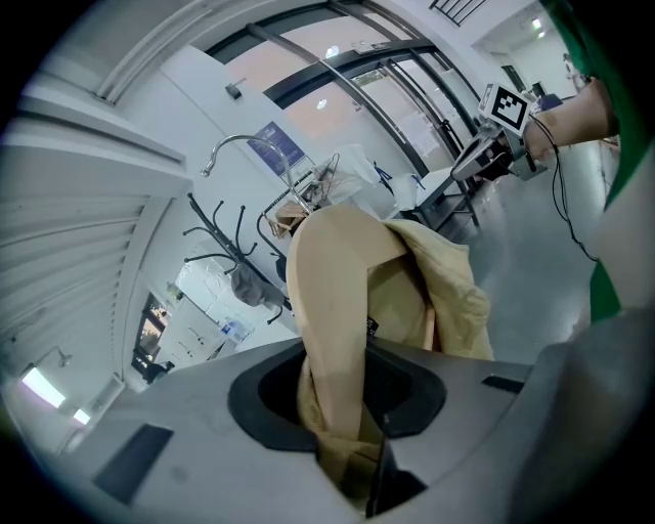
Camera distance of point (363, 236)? roughly 11.4 centimetres
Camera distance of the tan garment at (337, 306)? roughly 8.8 centimetres
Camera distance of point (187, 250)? roughly 118.4 centimetres
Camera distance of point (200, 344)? roughly 100.4 centimetres
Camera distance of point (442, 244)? roughly 14.3 centimetres
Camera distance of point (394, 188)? roughly 114.9 centimetres
